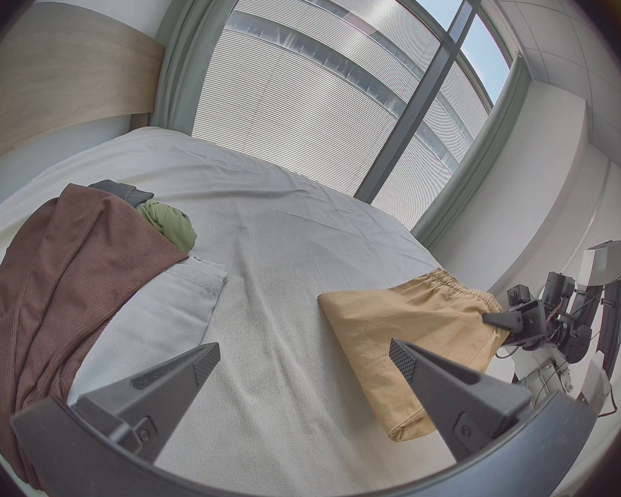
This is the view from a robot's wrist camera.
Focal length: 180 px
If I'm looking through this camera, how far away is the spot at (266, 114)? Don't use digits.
ninety-six centimetres
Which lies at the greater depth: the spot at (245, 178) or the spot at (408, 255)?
the spot at (408, 255)
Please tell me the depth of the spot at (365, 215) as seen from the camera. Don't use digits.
one hundred four centimetres
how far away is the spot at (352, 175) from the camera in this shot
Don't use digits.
one hundred thirty-nine centimetres
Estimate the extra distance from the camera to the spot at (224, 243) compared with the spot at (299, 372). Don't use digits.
twelve centimetres
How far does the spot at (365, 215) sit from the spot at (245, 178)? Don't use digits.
sixty-nine centimetres
